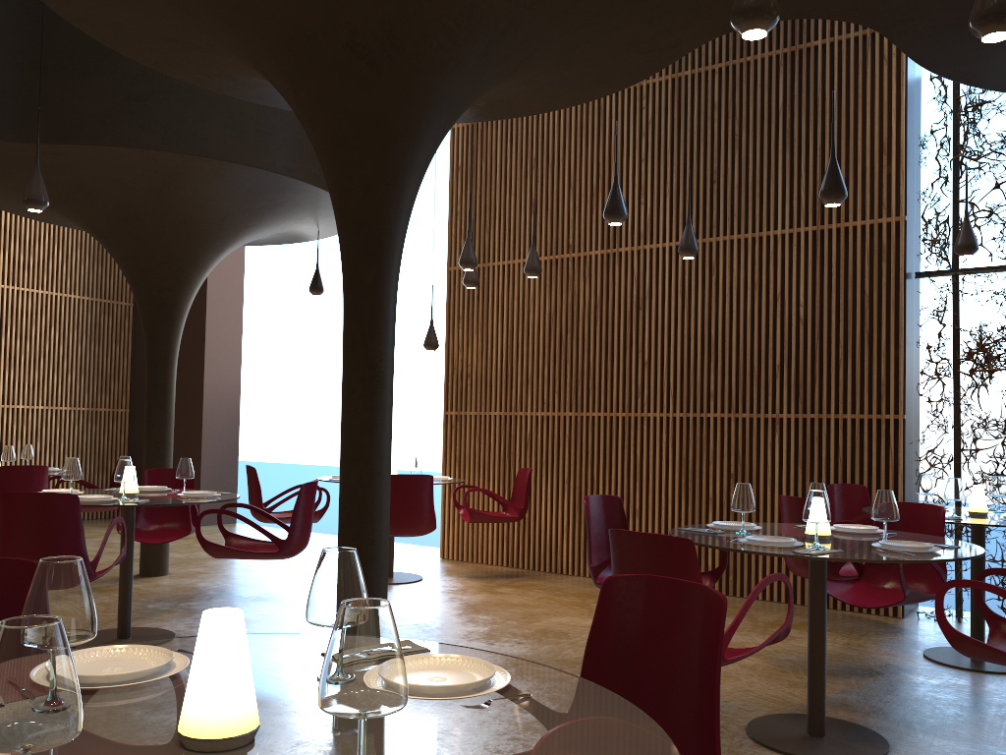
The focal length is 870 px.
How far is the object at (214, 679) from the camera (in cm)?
159.0
